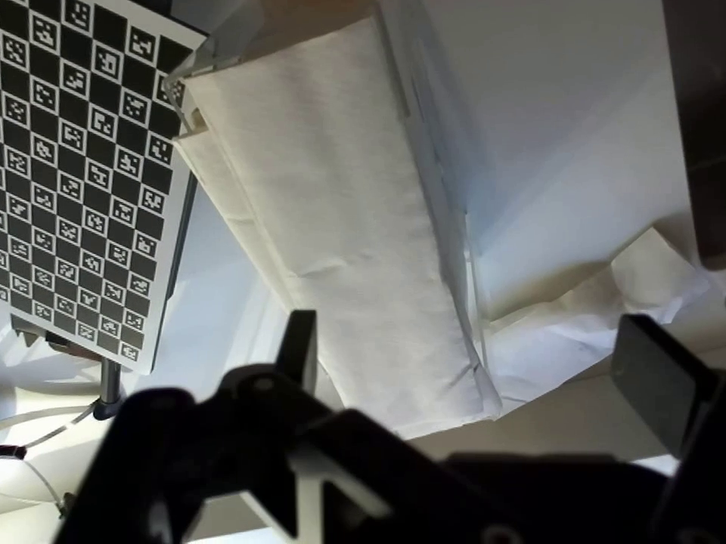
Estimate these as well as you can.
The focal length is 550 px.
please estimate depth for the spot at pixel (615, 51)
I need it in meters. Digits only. 0.382
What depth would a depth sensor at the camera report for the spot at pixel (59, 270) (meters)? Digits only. 0.429
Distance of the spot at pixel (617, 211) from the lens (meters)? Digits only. 0.459
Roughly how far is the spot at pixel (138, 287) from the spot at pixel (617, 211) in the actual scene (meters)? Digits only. 0.387
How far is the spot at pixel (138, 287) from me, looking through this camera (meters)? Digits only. 0.419
